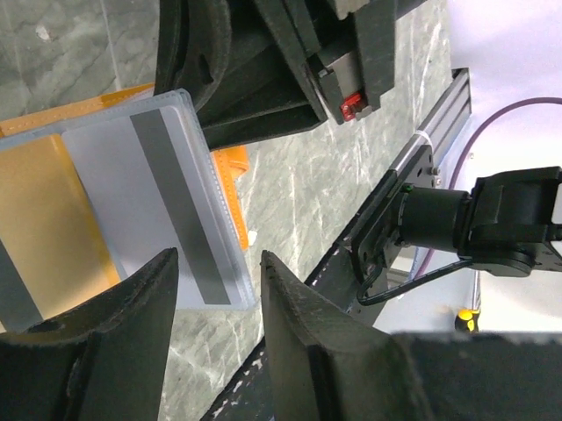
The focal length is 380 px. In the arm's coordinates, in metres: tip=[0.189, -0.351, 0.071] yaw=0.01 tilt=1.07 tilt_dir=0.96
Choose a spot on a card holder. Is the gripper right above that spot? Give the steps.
Card holder: pixel (17, 221)
Going straight down, the gripper lands at: (218, 257)
Gap right in the image ~ -0.058 m
Gap up in the image ~ 0.016 m
Image right, in the arm's axes = (cos(yaw), sin(yaw)) = (cos(0.01), sin(0.01)) = (1.000, 0.010)
Image up, in the arm's axes = (-sin(yaw), cos(yaw)) = (-0.010, 1.000)
Move = gap right * image right + gap up * image up = -0.058 * (1.000, 0.010) + 0.016 * (-0.010, 1.000) = (-0.058, 0.015) m
New position = tip + move = (0.189, -0.351) + (-0.058, 0.015) = (0.131, -0.336) m
Length of the move = sqrt((-0.058)**2 + 0.015**2) = 0.060 m
Lined up (within 0.02 m)? 0.060 >= 0.02, so no
